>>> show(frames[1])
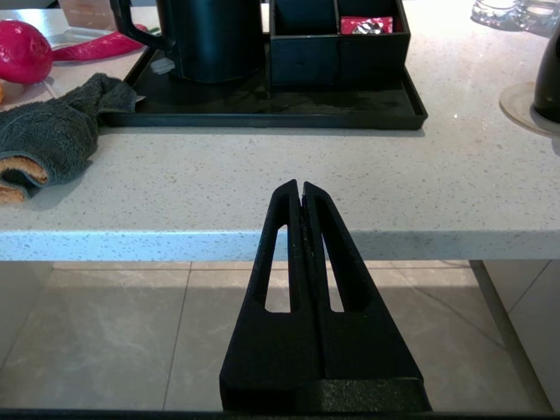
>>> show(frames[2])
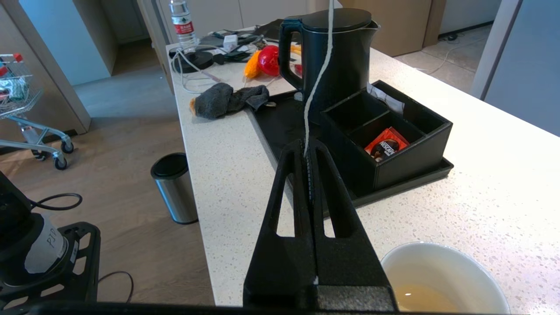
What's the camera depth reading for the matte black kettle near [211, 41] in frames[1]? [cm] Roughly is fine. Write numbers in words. Forty-six centimetres
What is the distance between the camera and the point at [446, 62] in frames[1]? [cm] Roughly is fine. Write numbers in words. Fifty-four centimetres
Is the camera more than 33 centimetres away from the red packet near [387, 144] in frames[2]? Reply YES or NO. YES
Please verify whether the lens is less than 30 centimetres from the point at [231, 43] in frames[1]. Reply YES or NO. NO
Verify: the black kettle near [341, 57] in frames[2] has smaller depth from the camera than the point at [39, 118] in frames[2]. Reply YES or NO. YES
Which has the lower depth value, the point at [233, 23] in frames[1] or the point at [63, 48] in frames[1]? The point at [233, 23] in frames[1]
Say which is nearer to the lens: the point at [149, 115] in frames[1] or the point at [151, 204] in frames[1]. The point at [151, 204] in frames[1]
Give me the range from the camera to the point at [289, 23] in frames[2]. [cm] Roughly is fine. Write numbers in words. Fifty-two centimetres
